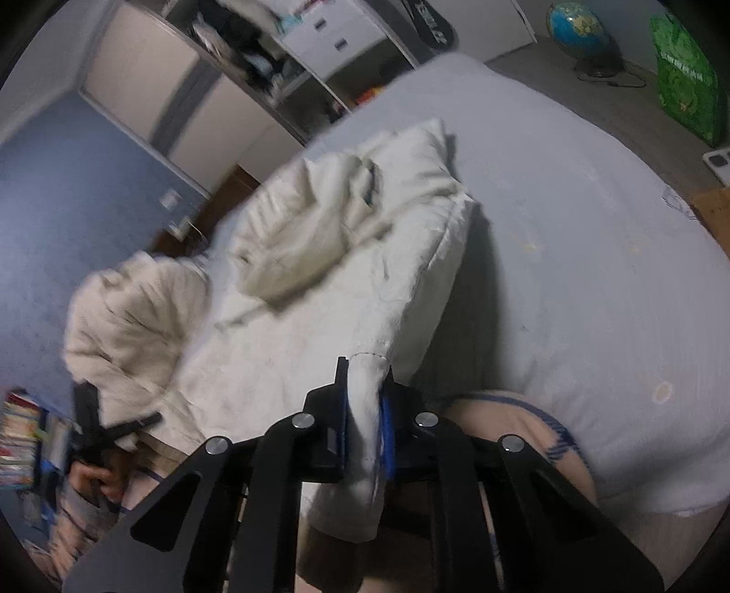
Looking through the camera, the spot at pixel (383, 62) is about 58 in away.
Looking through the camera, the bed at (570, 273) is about 8 in away.
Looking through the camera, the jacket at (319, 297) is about 14 in away.
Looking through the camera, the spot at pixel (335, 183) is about 16 in away.
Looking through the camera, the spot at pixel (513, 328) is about 8 in away.
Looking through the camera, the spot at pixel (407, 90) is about 30 in away.
